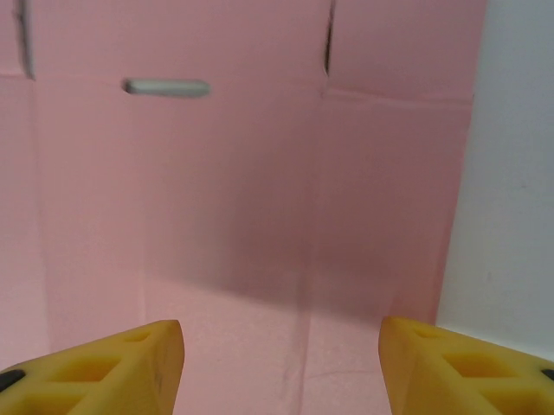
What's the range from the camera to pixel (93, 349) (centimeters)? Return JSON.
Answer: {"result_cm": 7.4}
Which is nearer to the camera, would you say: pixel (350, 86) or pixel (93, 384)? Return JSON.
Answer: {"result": "pixel (93, 384)"}
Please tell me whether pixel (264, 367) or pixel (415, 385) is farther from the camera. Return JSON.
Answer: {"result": "pixel (264, 367)"}
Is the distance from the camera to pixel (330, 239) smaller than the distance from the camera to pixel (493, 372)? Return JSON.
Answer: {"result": false}
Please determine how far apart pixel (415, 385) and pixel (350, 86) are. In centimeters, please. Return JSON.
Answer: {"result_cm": 7.5}
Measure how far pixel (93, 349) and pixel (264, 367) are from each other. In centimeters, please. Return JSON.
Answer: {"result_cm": 6.1}
